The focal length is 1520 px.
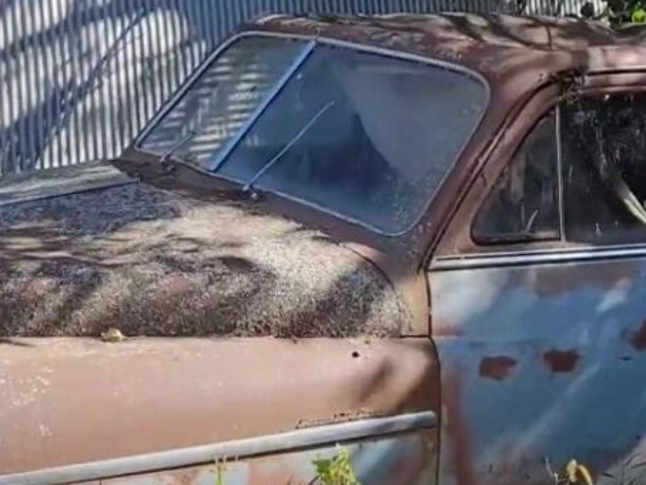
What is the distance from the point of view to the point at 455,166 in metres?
3.84

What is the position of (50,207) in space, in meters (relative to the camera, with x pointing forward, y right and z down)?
(4.12, -0.74, -0.10)

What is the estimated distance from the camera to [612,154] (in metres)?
4.09

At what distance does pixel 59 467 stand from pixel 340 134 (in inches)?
56.2

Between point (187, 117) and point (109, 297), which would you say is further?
point (187, 117)

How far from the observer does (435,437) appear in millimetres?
3635

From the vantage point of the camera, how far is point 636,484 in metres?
4.03

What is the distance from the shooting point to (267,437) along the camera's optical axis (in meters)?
3.40

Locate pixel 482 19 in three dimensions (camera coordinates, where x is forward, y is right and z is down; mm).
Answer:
(4680, 491, -687)

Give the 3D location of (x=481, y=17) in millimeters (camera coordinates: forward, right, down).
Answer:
(4715, 490, -696)

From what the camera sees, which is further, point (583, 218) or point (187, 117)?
point (187, 117)

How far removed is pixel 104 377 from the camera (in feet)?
10.7

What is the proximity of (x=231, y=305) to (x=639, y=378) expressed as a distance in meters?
1.11

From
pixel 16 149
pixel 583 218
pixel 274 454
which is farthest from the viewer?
pixel 16 149

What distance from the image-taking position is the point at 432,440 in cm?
363

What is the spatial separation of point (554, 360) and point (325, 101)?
39.5 inches

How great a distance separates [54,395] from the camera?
3.18 metres

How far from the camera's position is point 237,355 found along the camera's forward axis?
11.4 ft

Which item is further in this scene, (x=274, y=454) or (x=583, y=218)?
(x=583, y=218)

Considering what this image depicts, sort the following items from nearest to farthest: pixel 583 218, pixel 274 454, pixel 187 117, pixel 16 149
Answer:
pixel 274 454
pixel 583 218
pixel 187 117
pixel 16 149

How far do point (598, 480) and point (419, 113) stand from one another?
107 centimetres

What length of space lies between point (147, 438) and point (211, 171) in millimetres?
1322

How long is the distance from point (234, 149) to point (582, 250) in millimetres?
1066
